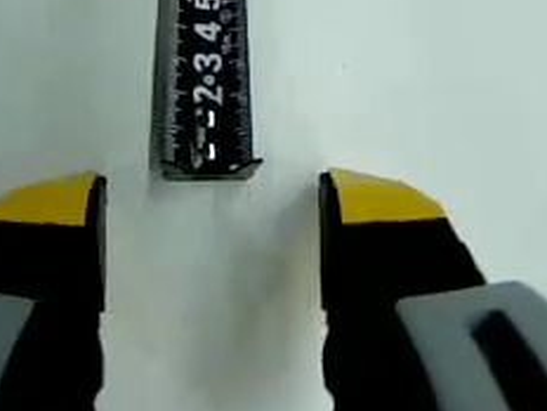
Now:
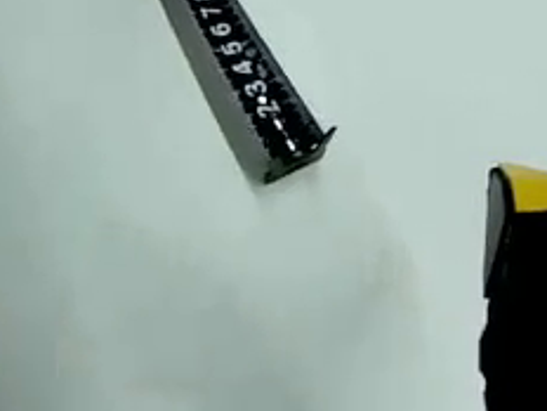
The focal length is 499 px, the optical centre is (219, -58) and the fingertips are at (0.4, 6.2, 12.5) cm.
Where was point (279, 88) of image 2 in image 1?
[234, 74]
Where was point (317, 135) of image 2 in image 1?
[243, 156]
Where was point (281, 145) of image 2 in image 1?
[195, 148]
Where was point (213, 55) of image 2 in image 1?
[178, 4]
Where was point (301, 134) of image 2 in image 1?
[228, 144]
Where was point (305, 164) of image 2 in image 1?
[216, 178]
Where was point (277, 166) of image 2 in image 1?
[180, 170]
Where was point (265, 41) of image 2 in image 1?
[248, 8]
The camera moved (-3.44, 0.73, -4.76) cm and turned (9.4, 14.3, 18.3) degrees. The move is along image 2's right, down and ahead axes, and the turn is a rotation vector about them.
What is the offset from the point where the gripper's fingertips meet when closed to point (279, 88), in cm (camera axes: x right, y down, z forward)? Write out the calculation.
Same point in image 1: (234, 74)
Lens distortion: small
Without the rotation = (234, 74) rotated by (-9.4, -14.3, -18.3) degrees = (165, 176)
Shift in x = 165 - 279 = -114 px
Pixels from centre = 165 - 219 = -54 px
Depth = (focal length * move right - pixels from centre * move ahead) / shift = (499 * (-3.44) - (-54) * (-4.76)) / (-114) = (-1716.56 - 257.04) / (-114) = -1973.6 / (-114) = 17.3 cm
Right of the camera ≈ 2.2 cm
Down from the camera ≈ 5.3 cm
Offset = (right, down, depth) - fingertips = (2.2, 5.3, 17.3) - (0.4, 6.2, 12.5) = (1.8, -0.9, 4.8) cm
Between the fingers? no
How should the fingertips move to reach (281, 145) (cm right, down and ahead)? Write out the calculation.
Same point in image 1: (195, 148)
Lens distortion: large, but it has little effect on this depth
Without the rotation = (195, 148) rotated by (-9.4, -14.3, -18.3) degrees = (150, 276)
Shift in x = 150 - 281 = -131 px
Pixels from centre = 150 - 219 = -69 px
Depth = (focal length * move right - pixels from centre * move ahead) / shift = (499 * (-3.44) - (-69) * (-4.76)) / (-131) = (-1716.56 - 328.44) / (-131) = -2045 / (-131) = 15.6 cm
Right of the camera ≈ 2.1 cm
Down from the camera ≈ 6.8 cm
Offset = (right, down, depth) - fingertips = (2.1, 6.8, 15.6) - (0.4, 6.2, 12.5) = (1.7, 0.6, 3.1) cm
Between the fingers? no
